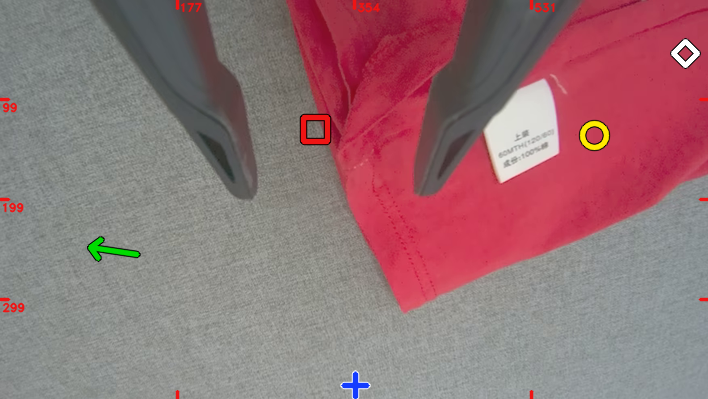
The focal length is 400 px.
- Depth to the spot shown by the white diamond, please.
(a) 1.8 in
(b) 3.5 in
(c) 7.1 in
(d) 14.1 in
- c
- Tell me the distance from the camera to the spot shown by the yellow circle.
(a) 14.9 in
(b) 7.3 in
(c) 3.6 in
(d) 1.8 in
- b
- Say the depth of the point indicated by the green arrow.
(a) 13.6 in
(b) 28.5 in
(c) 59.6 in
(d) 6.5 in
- d
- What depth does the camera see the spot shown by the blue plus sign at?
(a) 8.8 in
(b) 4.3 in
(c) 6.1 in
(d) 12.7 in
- a
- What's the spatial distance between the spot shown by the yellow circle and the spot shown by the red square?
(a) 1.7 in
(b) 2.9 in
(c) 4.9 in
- c
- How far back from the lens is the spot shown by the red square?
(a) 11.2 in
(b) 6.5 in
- b
